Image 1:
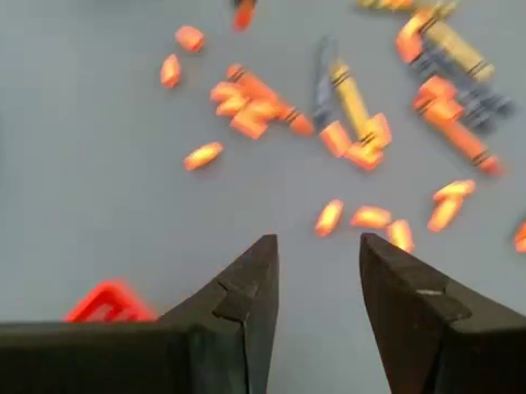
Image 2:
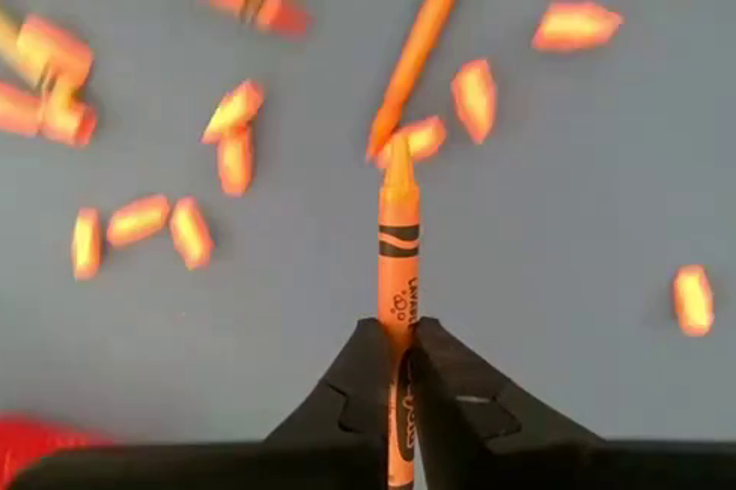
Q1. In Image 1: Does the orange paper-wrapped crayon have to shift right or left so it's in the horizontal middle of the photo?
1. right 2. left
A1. 2

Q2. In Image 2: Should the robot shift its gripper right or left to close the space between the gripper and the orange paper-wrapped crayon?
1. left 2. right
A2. 1

